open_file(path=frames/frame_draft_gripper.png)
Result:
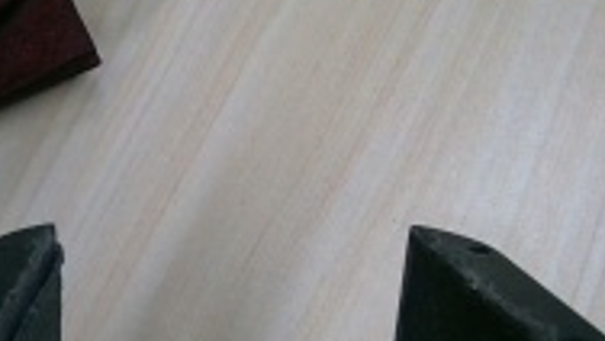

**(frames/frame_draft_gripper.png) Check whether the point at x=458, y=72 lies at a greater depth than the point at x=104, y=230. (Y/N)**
Y.

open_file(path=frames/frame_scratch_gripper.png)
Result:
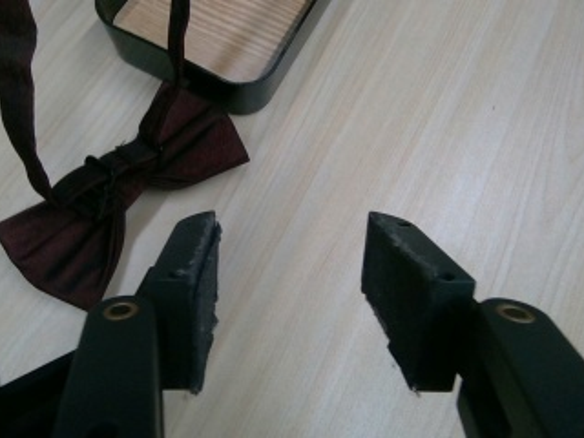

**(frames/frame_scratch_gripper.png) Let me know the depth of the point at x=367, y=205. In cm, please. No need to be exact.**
21 cm.

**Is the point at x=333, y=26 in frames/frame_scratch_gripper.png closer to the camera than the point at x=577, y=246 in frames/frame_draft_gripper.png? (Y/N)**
N.

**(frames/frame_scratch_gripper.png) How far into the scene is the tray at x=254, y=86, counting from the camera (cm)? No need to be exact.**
19 cm.

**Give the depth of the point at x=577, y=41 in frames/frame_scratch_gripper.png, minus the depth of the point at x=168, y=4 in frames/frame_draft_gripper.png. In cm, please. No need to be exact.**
6 cm.

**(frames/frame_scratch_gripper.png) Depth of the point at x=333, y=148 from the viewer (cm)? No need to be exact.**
22 cm.

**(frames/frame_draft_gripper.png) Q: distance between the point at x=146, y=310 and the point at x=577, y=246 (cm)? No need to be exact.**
12 cm.

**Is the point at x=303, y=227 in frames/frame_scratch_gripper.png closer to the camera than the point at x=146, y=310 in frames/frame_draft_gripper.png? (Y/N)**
N.

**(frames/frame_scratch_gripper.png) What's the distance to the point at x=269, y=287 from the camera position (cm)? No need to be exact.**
19 cm.

